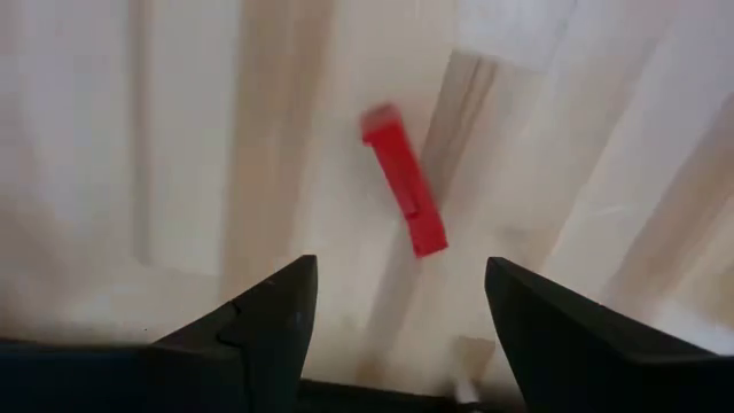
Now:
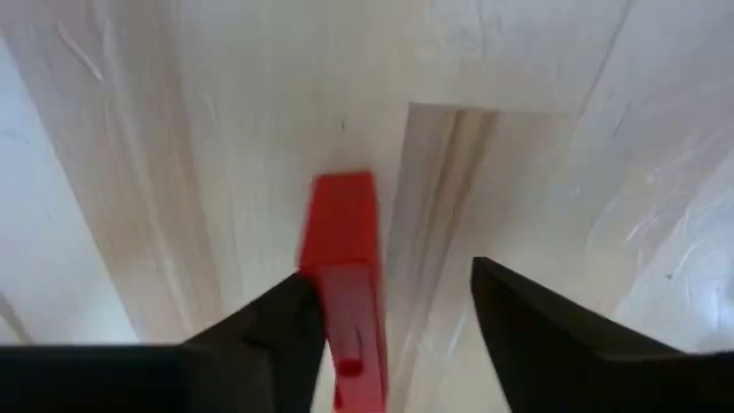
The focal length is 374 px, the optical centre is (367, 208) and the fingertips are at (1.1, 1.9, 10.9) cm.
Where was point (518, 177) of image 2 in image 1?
[507, 112]
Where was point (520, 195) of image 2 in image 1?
[506, 126]
